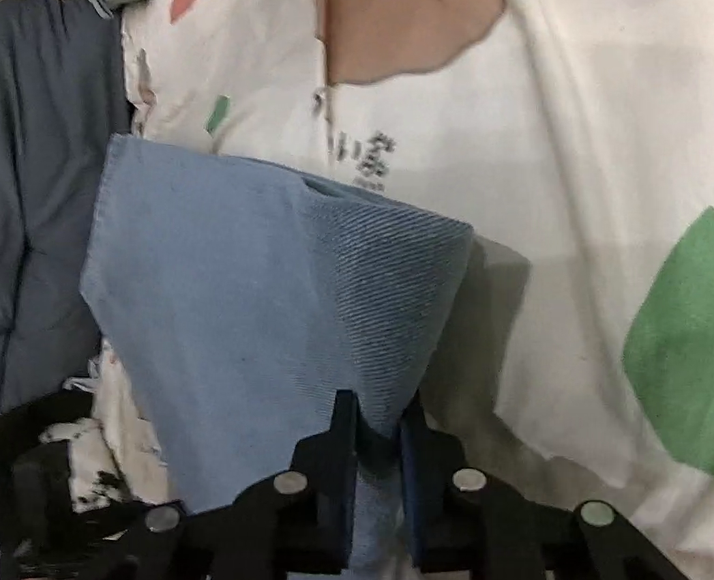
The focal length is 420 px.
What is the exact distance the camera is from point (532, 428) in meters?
0.107

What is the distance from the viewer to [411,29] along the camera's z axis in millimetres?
155

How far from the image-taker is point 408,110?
154mm

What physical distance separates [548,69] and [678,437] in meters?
0.112

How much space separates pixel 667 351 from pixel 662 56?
0.265 feet

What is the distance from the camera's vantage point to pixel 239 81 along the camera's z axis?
294 millimetres

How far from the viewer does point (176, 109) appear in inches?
16.48

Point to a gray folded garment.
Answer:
[11, 210]

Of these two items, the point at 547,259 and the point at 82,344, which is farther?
the point at 82,344

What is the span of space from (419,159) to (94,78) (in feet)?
2.222

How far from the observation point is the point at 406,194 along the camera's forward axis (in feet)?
0.498

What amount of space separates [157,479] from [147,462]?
0.134ft

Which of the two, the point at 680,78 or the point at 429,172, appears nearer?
the point at 680,78

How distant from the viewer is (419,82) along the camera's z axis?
0.494 ft

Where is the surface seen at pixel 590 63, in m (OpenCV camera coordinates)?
(0.069, -0.067, 0.097)

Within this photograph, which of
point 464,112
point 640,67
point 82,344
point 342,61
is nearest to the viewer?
point 640,67

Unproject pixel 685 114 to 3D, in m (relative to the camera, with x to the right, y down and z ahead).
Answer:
(0.085, -0.046, 0.077)

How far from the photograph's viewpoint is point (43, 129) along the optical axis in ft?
1.751
